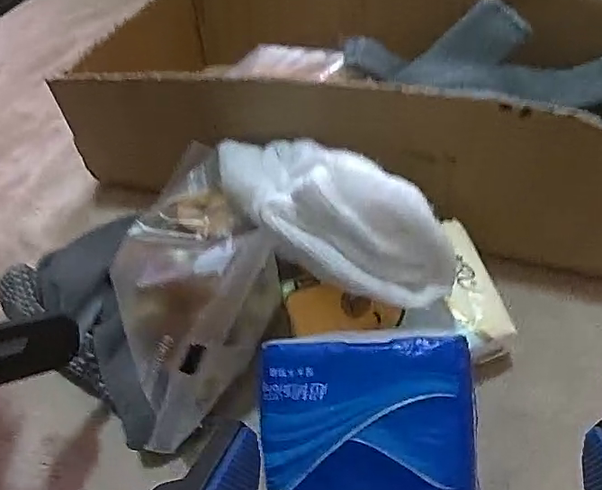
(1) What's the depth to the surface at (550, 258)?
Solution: approx. 18.5 cm
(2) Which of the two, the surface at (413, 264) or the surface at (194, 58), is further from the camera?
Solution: the surface at (194, 58)
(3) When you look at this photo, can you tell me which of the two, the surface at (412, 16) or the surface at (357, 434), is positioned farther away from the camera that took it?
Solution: the surface at (412, 16)
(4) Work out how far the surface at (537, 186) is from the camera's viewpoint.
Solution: approx. 16.4 cm
